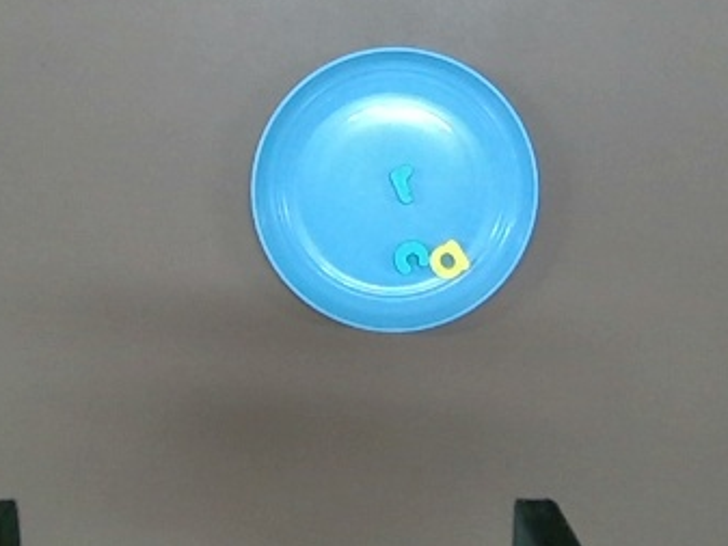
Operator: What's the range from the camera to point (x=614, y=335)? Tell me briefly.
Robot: Its depth is about 62.0 cm.
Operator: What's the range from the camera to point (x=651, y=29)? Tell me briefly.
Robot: Its depth is about 58.1 cm.
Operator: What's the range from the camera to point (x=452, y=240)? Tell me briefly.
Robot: Its depth is about 60.1 cm.
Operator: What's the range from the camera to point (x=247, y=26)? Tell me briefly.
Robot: Its depth is about 57.8 cm.
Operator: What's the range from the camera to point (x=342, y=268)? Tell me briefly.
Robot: Its depth is about 60.4 cm.
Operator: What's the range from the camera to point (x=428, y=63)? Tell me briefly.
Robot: Its depth is about 57.0 cm.
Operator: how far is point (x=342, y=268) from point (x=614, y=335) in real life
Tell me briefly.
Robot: Around 20.3 cm.
